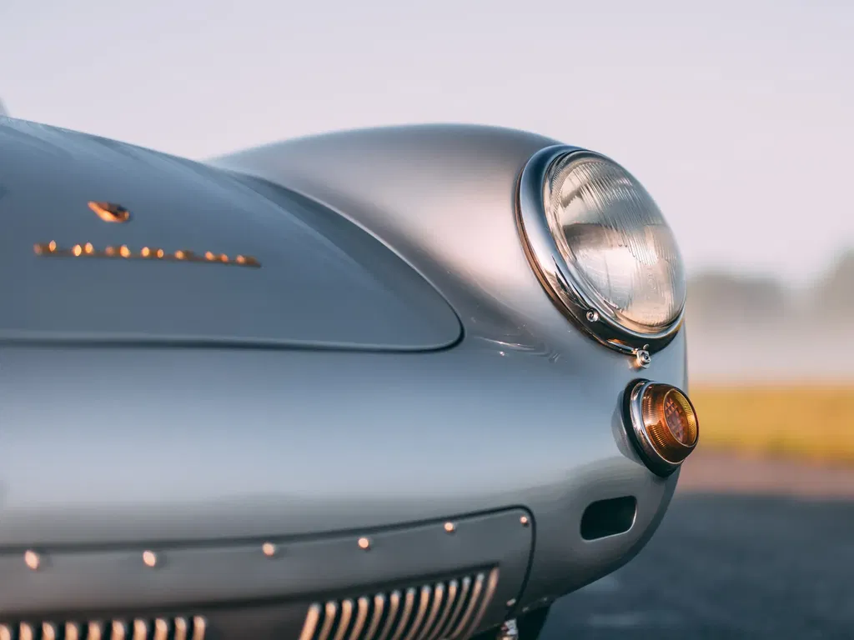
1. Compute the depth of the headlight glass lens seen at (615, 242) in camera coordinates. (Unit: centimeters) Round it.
133 centimeters.
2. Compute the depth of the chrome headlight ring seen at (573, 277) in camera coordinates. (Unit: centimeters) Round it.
131 centimeters.
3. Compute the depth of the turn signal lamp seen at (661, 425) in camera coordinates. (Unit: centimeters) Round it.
127 centimeters.
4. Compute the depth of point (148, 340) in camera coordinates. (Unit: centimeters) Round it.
109 centimeters.
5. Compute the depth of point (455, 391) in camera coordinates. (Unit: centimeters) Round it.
118 centimeters.
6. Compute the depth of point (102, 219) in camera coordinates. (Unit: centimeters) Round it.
119 centimeters.
